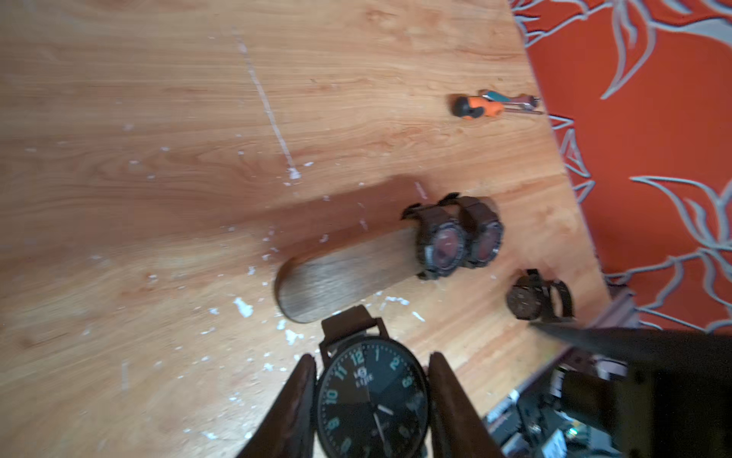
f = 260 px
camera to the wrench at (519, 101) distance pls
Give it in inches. It's 19.5 inches away.
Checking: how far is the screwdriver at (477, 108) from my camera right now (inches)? Somewhere near 15.9 inches.
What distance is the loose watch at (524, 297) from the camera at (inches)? 14.8 inches or so.
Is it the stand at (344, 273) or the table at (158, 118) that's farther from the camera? The table is farther.
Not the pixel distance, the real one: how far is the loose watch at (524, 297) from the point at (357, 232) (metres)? 0.265 metres
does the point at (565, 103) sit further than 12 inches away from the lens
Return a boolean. true
